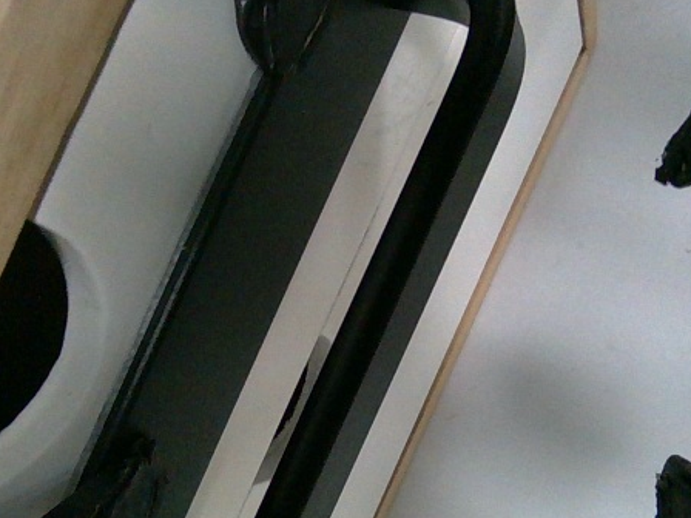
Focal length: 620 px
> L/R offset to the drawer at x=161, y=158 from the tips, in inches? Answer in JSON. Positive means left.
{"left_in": 1.3}
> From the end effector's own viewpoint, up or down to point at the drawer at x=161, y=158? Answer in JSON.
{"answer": "up"}
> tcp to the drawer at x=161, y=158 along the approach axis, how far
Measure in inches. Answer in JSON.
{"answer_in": 0.3}
